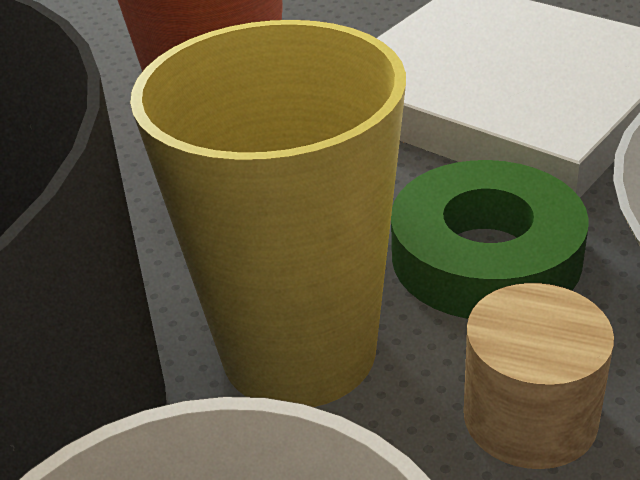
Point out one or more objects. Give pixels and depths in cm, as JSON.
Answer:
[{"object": "cup", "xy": [280, 211], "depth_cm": 23.8}, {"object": "cylinder", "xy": [536, 374], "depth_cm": 25.5}]

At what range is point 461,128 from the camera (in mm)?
386

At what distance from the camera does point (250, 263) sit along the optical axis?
0.252 meters

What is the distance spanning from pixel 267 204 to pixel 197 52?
0.066m

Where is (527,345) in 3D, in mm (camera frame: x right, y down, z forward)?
(58, 29, 264)

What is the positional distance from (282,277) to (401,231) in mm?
89

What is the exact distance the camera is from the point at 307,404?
297 mm

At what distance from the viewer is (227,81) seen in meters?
0.287

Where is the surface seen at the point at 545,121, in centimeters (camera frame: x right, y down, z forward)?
(9.1, -4.8, 38.1)

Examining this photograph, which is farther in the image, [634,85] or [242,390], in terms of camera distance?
[634,85]

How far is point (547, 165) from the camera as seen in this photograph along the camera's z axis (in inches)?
14.49

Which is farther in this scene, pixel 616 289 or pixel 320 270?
pixel 616 289

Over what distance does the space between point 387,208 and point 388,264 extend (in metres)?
0.087

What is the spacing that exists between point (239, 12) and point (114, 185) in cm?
13.5

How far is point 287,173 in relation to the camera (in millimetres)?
230

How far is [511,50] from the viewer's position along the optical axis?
1.408ft

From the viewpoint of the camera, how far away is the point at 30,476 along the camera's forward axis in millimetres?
166

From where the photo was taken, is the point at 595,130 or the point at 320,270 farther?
the point at 595,130
